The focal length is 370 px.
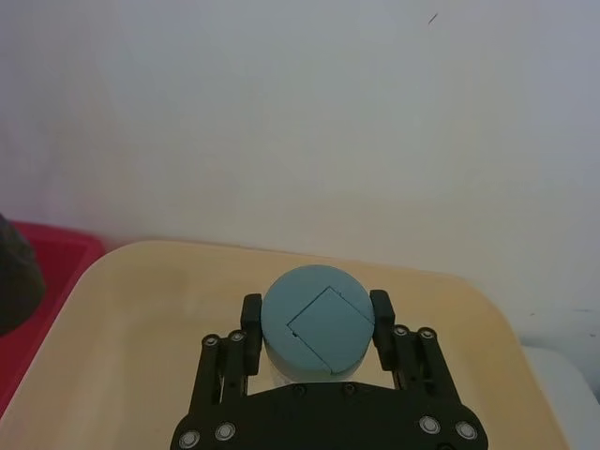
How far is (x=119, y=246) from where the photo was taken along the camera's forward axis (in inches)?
12.91

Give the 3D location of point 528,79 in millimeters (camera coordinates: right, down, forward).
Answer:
(137, -88, 221)

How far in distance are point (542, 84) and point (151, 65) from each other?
0.24m

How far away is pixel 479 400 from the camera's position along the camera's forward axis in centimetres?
32.3

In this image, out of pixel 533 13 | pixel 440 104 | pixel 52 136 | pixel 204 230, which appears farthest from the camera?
pixel 204 230

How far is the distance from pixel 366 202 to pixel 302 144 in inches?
2.82

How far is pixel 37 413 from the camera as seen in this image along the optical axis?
223mm

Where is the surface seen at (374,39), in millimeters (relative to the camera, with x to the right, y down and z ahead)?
(42, -106, 209)

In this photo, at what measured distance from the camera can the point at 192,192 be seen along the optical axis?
0.29 meters

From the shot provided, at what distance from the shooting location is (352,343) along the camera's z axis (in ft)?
0.46

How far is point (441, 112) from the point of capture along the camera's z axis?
0.781 feet

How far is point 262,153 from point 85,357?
205mm

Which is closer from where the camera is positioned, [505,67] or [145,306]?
[505,67]

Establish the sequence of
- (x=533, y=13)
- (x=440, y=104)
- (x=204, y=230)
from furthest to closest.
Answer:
(x=204, y=230) → (x=440, y=104) → (x=533, y=13)

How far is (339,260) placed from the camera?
1.088 feet

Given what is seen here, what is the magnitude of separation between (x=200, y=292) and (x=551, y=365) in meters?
0.38

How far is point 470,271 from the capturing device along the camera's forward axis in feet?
1.11

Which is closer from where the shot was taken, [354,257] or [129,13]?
[129,13]

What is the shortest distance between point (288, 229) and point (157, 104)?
5.40 inches

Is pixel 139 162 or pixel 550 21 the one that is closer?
pixel 550 21

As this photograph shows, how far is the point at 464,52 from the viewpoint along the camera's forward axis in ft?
0.70

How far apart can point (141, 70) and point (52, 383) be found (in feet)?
0.69

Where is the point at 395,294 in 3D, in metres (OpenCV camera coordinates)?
(0.088, 0.066, 0.347)
